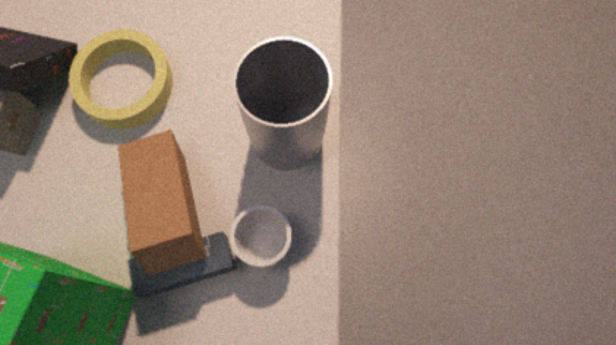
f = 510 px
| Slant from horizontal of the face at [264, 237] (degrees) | 0 |
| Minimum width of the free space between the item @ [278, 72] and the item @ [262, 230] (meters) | 0.044 |
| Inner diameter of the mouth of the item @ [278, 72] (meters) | 0.071 |
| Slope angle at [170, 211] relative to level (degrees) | 18 |
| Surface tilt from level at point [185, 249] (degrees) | 72 |
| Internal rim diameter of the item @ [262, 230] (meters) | 0.045 |
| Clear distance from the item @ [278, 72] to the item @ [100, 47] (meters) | 0.092 |
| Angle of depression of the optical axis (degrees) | 72 |
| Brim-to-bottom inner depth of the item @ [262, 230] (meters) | 0.033 |
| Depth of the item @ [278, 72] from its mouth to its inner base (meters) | 0.112 |
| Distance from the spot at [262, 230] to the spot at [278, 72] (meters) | 0.141 |
